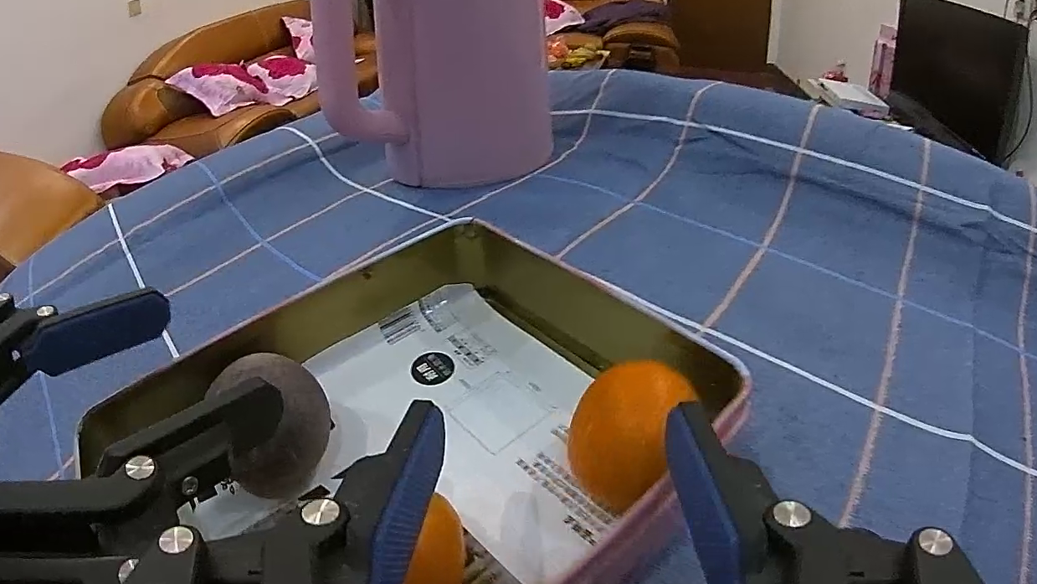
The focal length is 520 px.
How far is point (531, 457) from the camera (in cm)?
17.9
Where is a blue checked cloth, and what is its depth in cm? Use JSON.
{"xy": [962, 358], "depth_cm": 20.1}
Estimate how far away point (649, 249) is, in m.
0.29
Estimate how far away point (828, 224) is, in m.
0.29
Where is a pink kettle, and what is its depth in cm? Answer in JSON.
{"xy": [464, 116], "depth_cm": 34.5}
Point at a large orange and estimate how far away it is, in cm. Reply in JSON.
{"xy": [618, 429], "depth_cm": 13.9}
